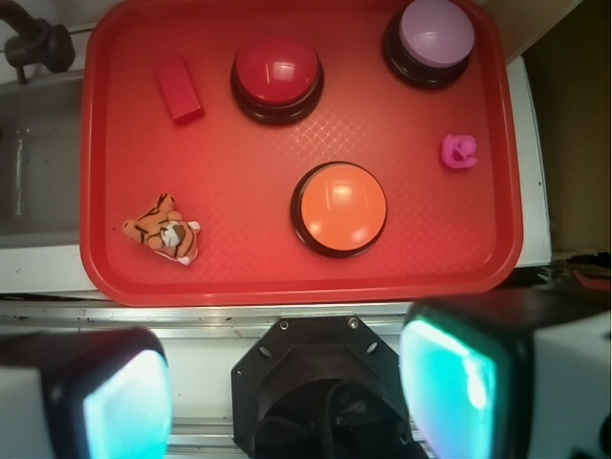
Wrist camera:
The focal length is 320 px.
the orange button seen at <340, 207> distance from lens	250 millimeters.
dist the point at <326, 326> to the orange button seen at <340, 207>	98 millimeters.
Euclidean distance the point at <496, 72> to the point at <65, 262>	441 millimeters.
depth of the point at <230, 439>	270 millimeters.
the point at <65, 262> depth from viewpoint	280 millimeters.
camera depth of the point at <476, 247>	284 millimeters.
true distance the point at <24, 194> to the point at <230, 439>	299 millimeters.
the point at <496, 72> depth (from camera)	280 millimeters.
